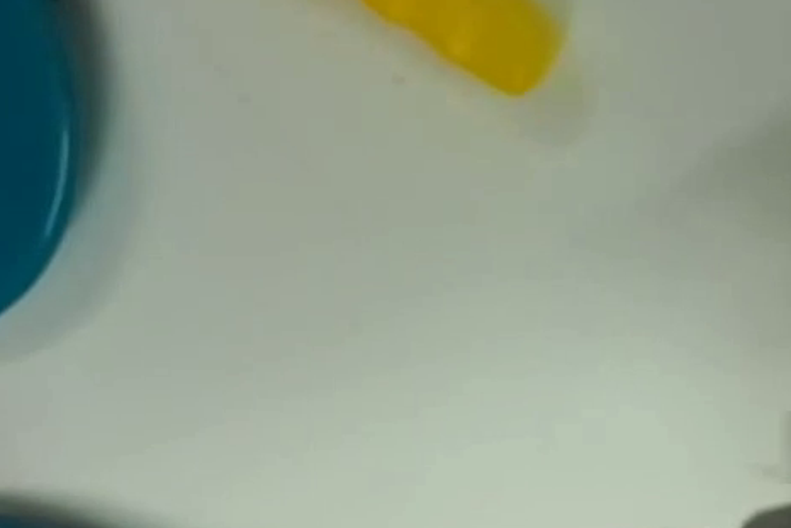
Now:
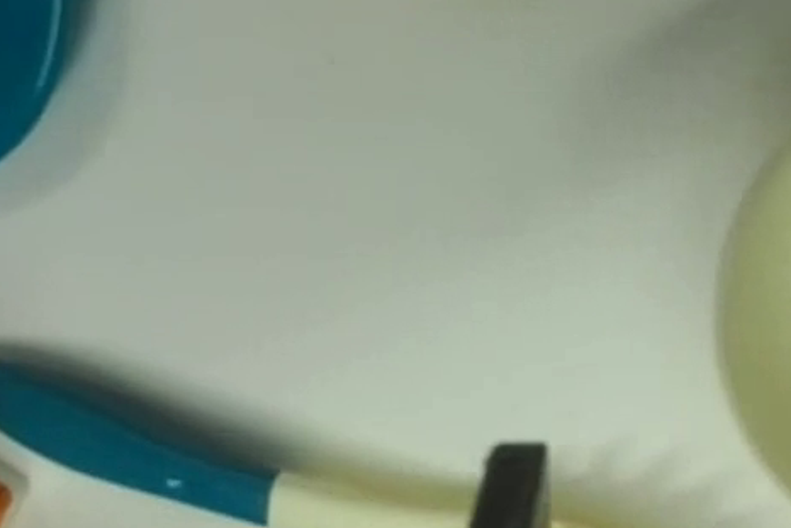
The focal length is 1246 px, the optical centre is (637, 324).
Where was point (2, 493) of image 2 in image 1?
out of view
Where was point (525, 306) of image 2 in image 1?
[551, 452]
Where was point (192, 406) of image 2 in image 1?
out of view
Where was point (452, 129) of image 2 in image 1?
[475, 277]
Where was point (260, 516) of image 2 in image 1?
out of view
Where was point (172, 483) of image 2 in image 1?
out of view
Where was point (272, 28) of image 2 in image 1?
[287, 177]
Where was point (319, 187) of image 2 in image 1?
[336, 335]
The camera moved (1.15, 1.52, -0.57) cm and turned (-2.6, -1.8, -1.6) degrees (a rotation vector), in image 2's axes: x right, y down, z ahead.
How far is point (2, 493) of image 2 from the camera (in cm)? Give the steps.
In image 1: out of view, so can't triangulate
Depth ≈ 26.7 cm
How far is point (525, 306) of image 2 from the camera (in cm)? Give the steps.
In image 1: (551, 452)
Lens distortion: small
Corrected for the turn = (551, 452) rotated by (2.6, 1.8, 1.6) degrees = (588, 393)
Disparity in y = 393 - 306 = 87 px
Pixels from centre = 393 - 324 = 69 px
Depth = (focal length × move down - pixels from centre × move ahead) / disparity = (1246 × 1.52 - 69 × (-0.57)) / 87 = (1893.92 - (-39.33)) / 87 = 1933.25 / 87 = 22.2 cm
